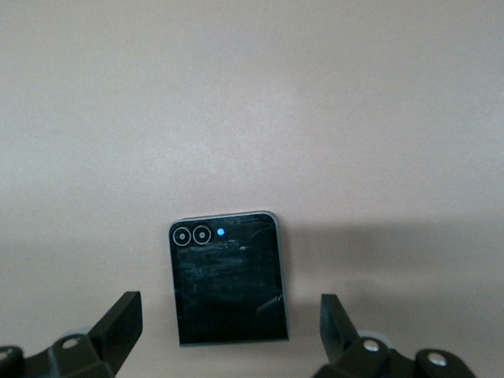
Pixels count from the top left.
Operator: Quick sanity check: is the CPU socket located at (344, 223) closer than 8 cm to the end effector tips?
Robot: Not visible
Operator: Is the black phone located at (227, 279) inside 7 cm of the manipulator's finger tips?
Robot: Yes
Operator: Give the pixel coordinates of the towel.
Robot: No towel visible
